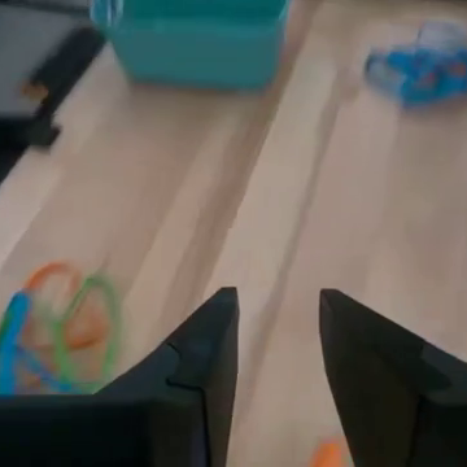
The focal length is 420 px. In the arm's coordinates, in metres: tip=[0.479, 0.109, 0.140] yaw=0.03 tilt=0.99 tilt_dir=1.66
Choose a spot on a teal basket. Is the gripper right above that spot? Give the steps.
Teal basket: at (190, 43)
Going straight down, the gripper lands at: (283, 424)
Offset right in the image ≈ -0.054 m
Offset up in the image ≈ 0.252 m
Image right, in the arm's axes = (cos(yaw), sin(yaw)) = (cos(0.03), sin(0.03)) = (1.000, 0.030)
Image up, in the arm's axes = (-sin(yaw), cos(yaw)) = (-0.030, 1.000)
Move = offset right × image right + offset up × image up = -0.054 × (1.000, 0.030) + 0.252 × (-0.030, 1.000) = (-0.062, 0.250) m
New position = tip + move = (0.479, 0.109) + (-0.062, 0.250) = (0.417, 0.359) m
Length of the move = √((-0.062)² + 0.250²) = 0.258 m
Lined up (within 0.02 m)? 0.258 ≥ 0.02, so no
